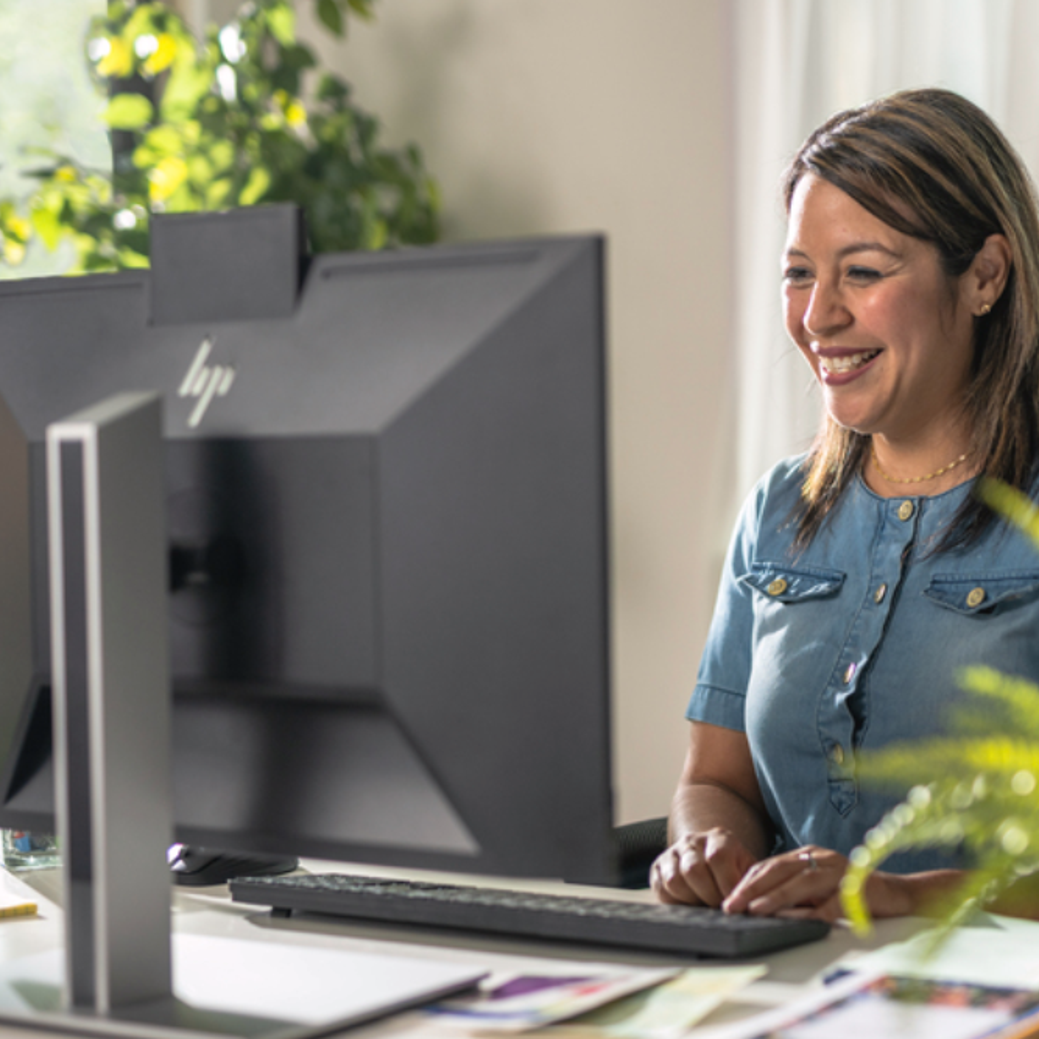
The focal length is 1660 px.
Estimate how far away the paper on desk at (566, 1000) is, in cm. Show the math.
Edge pixels: (423, 1010), (678, 972)
Physical size ≈ 15.5 cm
Size in the image = √((678 - 423)² + (1010 - 972)²) = 258 px
Distance = focal length · physical size / size in the image = 1660 · 15.5 / 258 = 99.7 cm
